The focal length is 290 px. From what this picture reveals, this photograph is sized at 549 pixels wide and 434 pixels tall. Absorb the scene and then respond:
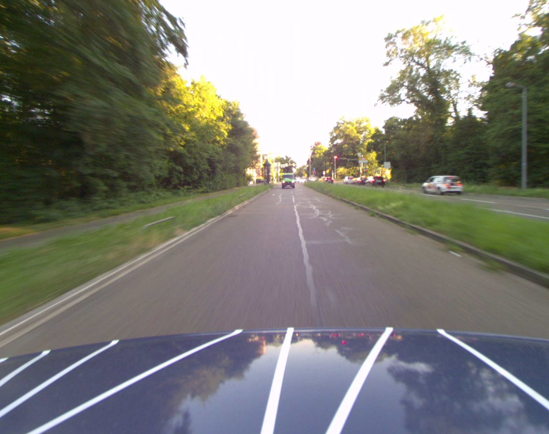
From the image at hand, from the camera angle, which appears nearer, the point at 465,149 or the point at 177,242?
the point at 177,242

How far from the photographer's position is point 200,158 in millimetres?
26676

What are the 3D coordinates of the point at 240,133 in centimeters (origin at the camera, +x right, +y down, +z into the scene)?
(-443, -1100, 3761)

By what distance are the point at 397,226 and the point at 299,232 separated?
9.94 feet

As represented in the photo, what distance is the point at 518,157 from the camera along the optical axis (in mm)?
23446

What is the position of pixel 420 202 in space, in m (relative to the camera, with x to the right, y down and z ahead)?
(6.17, -0.62, 11.93)

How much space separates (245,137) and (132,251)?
41974 millimetres

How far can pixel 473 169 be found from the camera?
28.2 metres

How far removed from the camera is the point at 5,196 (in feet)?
31.6

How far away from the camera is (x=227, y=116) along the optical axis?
35478mm

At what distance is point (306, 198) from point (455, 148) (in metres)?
20.9

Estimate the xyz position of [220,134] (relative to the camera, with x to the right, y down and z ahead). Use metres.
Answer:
(-5.66, -8.83, 30.67)

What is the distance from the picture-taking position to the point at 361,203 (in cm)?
1437

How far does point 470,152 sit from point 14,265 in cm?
3444

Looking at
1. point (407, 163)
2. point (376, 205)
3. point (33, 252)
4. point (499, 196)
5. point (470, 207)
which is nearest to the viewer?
point (33, 252)

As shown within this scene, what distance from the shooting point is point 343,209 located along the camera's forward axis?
47.9 ft

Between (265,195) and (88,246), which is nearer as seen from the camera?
(88,246)

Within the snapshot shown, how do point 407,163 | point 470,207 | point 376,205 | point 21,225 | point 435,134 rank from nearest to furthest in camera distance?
1. point 470,207
2. point 21,225
3. point 376,205
4. point 435,134
5. point 407,163

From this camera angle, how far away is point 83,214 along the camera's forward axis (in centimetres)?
1343

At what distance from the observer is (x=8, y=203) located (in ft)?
31.7

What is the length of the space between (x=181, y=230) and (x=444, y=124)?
36.8 meters

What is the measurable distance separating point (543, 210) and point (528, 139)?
1036cm

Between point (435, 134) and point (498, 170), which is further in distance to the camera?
point (435, 134)
